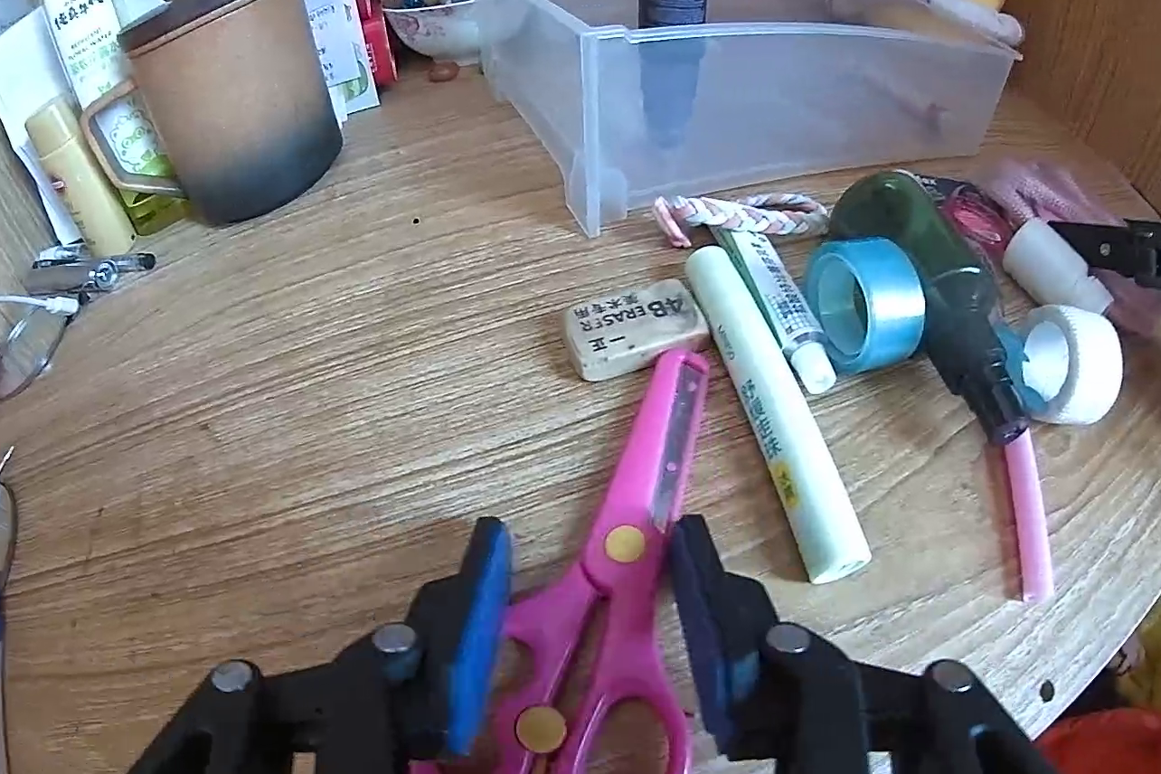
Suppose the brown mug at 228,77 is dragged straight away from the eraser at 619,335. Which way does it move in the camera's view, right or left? Left
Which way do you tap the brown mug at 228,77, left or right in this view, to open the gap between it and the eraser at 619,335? Left
